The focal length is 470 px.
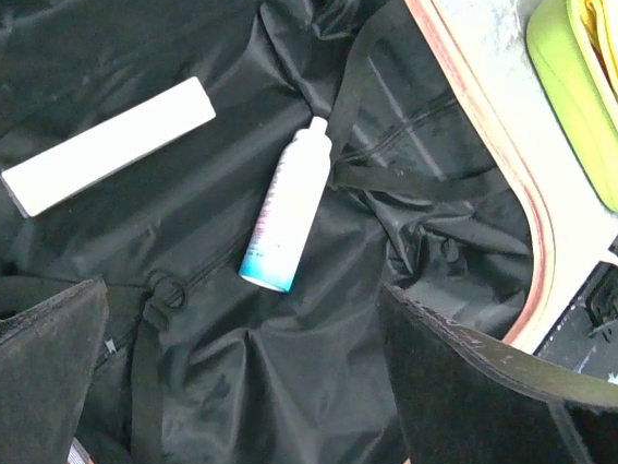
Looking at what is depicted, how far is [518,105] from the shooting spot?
0.625 m

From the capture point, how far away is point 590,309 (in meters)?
0.656

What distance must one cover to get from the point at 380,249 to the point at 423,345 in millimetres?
352

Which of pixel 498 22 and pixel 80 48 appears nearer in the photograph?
pixel 80 48

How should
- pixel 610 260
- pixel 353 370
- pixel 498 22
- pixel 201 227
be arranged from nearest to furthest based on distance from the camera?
pixel 201 227 → pixel 353 370 → pixel 498 22 → pixel 610 260

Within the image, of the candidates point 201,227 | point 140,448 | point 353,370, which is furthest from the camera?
point 353,370

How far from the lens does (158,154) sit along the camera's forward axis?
37.1 cm

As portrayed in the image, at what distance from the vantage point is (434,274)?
0.464m

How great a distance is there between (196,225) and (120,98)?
0.114 m

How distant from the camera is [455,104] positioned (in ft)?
1.414

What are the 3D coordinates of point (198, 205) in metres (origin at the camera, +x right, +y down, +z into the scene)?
(-0.091, -0.022, 0.381)

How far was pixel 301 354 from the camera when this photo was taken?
0.397m

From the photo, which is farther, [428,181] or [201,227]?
[428,181]

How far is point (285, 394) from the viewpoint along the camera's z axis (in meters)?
0.376

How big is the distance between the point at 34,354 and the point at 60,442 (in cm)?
3.0

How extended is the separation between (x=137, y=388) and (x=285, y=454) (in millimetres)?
125

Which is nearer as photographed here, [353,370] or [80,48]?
[80,48]

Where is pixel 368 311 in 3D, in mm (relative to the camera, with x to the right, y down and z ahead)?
(55, 75, 448)

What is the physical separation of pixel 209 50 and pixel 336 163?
0.487 ft

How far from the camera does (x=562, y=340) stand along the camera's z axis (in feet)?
2.050

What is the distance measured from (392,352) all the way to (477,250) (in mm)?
385

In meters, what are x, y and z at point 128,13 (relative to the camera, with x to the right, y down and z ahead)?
(-0.118, -0.142, 0.295)

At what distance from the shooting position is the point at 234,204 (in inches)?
15.68
